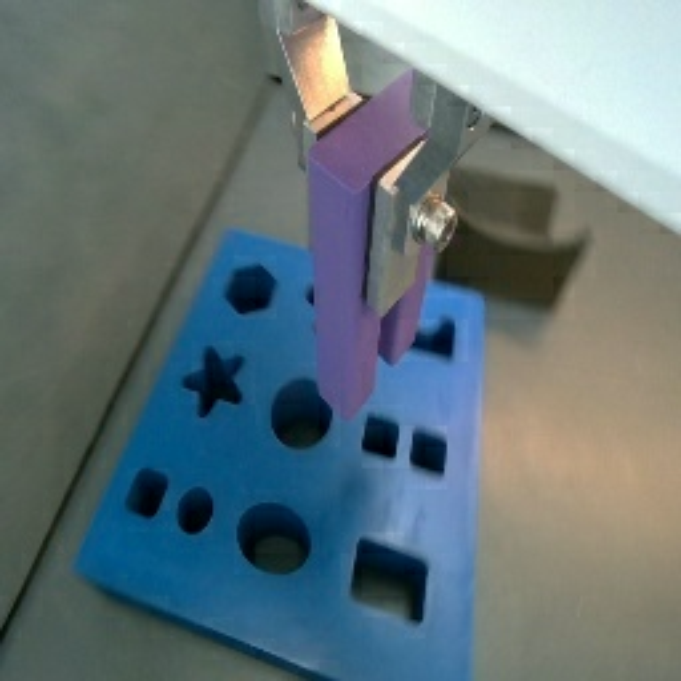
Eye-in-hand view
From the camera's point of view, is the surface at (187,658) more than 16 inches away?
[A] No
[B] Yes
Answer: A
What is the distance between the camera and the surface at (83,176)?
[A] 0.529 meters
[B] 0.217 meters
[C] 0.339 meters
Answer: C
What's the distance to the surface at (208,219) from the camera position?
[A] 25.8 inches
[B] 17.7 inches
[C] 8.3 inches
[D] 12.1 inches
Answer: B
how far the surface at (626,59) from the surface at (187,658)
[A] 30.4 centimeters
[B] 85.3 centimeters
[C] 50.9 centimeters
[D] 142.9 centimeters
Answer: A
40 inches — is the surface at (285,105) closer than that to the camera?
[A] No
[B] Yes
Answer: B
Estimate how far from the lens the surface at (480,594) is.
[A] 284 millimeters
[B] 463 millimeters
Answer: A
